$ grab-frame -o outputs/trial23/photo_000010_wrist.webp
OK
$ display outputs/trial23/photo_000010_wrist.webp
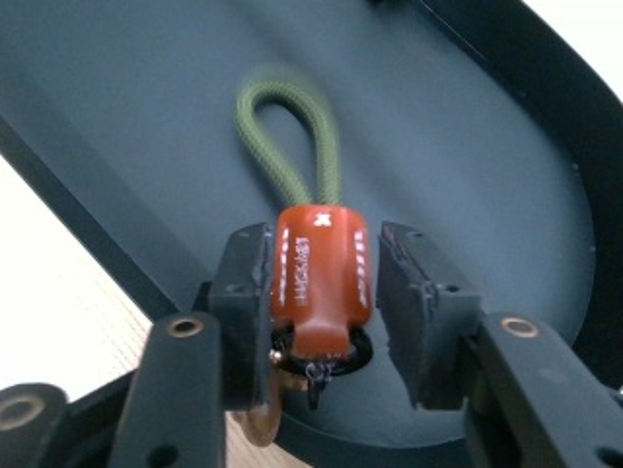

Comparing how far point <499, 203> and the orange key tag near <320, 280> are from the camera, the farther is point <499, 203>.
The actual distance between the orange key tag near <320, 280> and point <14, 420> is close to 6.2 cm.
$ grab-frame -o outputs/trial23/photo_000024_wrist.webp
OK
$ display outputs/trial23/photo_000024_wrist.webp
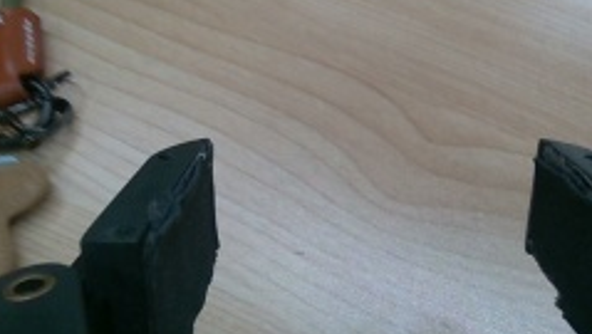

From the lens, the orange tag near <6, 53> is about 19.4 cm away.
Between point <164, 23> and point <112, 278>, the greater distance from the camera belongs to point <164, 23>.
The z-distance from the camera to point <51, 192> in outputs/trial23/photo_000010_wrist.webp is 15.5 cm.
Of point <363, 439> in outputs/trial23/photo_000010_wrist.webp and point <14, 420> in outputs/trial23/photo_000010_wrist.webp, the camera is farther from point <363, 439> in outputs/trial23/photo_000010_wrist.webp.
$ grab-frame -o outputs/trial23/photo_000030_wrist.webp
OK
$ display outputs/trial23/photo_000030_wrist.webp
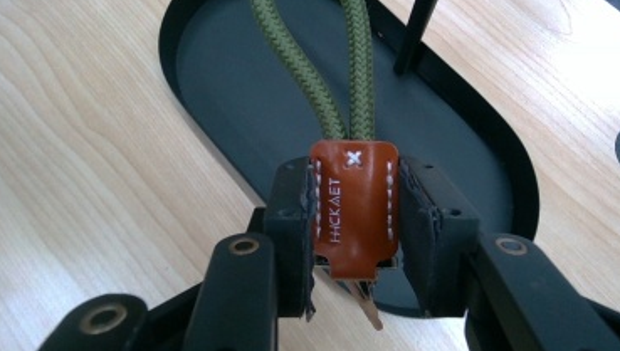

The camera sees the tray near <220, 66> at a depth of 28.3 cm.
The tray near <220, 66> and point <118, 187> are 11.6 cm apart.
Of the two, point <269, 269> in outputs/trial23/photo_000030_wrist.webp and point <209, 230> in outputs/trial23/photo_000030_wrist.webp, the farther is point <209, 230> in outputs/trial23/photo_000030_wrist.webp.
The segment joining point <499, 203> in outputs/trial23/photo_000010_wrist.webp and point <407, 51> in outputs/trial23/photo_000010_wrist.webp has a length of 6.9 cm.
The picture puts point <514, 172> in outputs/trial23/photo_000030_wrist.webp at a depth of 24.3 cm.
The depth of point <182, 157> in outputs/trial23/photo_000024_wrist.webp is 9.3 cm.
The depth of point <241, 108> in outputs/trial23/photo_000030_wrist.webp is 27.5 cm.
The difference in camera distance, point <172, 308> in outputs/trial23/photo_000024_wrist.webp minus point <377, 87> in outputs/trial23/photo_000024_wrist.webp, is -11.3 cm.
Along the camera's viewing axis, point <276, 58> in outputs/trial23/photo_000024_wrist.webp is 19.9 cm out.
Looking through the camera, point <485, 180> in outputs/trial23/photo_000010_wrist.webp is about 16.2 cm away.
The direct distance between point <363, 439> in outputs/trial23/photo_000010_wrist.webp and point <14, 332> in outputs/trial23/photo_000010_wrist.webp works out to 13.1 cm.
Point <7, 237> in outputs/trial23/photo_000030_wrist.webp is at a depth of 25.9 cm.
